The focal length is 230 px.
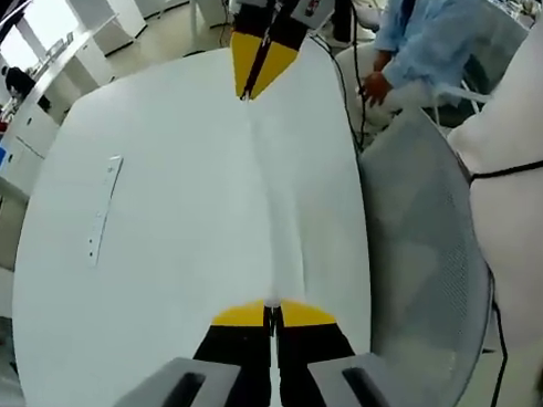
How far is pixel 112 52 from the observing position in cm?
266.8

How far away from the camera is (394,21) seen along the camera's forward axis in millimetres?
654

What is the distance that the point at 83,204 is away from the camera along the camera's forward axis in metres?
0.493

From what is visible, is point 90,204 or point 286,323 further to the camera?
point 90,204

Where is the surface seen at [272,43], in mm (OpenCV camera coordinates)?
(1, -107, 131)

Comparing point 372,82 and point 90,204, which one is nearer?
point 90,204

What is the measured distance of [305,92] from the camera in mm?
513

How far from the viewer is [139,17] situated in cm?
257.8

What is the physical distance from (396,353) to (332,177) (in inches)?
12.90

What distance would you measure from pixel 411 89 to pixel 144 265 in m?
0.976

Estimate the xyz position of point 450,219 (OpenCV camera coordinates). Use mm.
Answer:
(240, 25, 245)

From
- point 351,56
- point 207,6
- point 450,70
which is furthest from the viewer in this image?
point 207,6

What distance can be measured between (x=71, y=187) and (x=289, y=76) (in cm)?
73.1

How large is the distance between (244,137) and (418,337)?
490 millimetres

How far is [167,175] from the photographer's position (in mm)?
477

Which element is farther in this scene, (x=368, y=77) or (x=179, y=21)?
(x=179, y=21)

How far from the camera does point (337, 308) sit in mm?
330

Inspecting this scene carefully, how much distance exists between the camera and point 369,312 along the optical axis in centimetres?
31.7

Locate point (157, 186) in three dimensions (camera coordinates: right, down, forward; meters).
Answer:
(-0.250, -0.035, 0.470)

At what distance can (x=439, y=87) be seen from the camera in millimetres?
584

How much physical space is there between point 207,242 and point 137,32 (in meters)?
4.303

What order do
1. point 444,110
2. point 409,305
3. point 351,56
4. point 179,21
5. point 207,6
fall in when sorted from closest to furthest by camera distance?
point 409,305, point 444,110, point 351,56, point 207,6, point 179,21

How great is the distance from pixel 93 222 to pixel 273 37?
1.911 feet
